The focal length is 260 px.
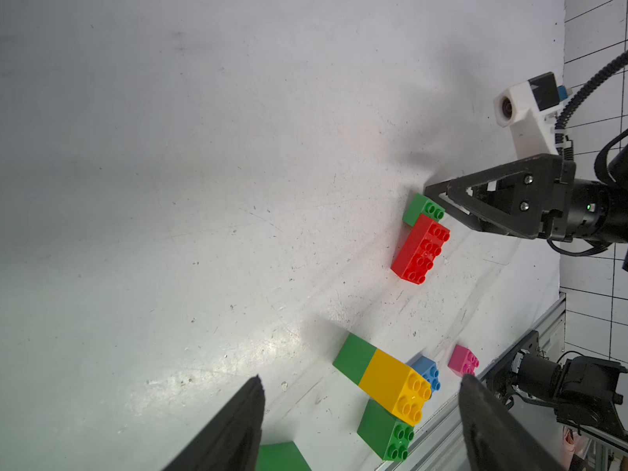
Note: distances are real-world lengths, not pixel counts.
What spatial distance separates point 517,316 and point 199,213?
21.26 inches

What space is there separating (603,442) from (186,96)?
62.1cm

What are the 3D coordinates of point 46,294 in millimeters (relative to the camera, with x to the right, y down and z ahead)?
(-132, 28, 154)

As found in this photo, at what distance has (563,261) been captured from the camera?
1.833ft

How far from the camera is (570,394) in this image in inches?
13.40

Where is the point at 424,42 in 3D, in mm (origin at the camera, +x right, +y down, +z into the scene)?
(125, -201, 281)

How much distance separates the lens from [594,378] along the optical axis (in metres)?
0.329

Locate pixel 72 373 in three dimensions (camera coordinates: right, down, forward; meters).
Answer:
(-0.126, 0.069, 0.160)

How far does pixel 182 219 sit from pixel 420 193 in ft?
0.772

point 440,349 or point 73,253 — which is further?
point 440,349

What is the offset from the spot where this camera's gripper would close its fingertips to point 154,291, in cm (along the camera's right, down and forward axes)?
(-10.8, -1.9, 8.1)

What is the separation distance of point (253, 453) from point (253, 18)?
0.768ft

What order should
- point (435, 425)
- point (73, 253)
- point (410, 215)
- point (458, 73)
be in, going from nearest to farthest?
point (435, 425), point (73, 253), point (410, 215), point (458, 73)

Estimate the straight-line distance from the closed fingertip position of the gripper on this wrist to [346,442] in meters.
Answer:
0.213

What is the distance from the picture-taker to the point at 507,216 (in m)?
0.207

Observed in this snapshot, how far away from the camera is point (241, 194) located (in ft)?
0.644

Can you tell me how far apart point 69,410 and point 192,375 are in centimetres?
5.7

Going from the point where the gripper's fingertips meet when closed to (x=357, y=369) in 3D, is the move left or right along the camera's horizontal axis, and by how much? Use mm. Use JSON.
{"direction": "right", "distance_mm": 24}

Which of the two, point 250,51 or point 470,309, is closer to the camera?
point 250,51

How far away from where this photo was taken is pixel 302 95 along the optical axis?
214mm

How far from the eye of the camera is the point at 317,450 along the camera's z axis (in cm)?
23.9

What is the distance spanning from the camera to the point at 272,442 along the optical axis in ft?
0.714

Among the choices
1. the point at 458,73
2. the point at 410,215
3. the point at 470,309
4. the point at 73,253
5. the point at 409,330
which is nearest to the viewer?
the point at 73,253

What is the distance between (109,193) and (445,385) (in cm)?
39.9

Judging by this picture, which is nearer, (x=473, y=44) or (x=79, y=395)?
(x=79, y=395)

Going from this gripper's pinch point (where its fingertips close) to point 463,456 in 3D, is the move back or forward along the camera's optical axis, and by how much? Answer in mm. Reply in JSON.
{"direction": "back", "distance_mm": 38}

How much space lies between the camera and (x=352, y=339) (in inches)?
9.51
